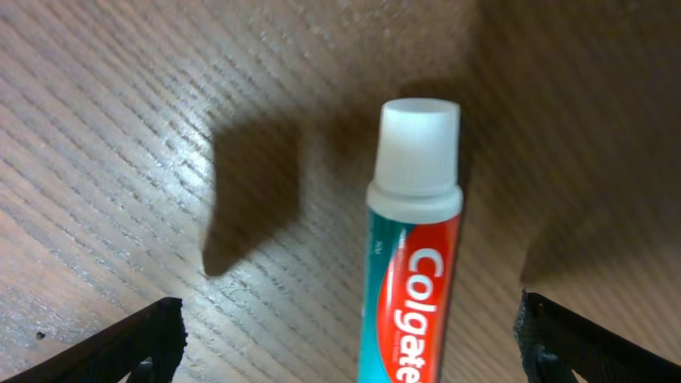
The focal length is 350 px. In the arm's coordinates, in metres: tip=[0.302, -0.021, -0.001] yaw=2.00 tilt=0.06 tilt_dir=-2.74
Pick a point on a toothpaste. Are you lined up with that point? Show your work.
Toothpaste: pixel (414, 265)
Going straight down, the gripper lands at: (339, 285)
Offset right in the picture ≈ 0.018 m
Offset up in the picture ≈ 0.022 m
Picture right, in the arm's axes = (cos(yaw), sin(yaw)) = (cos(2.00), sin(2.00)) = (-0.416, 0.909)
Picture up, in the arm's axes = (-sin(yaw), cos(yaw)) = (-0.909, -0.416)
Move = offset right * picture right + offset up * picture up = 0.018 * (-0.416, 0.909) + 0.022 * (-0.909, -0.416) = (-0.027, 0.007) m
Goal = tip + move = (0.302, -0.021) + (-0.027, 0.007) = (0.275, -0.014) m
Length of the move = sqrt((-0.027)^2 + 0.007^2) = 0.028 m
Lined up (within 0.02 m)? 0.028 >= 0.02, so no
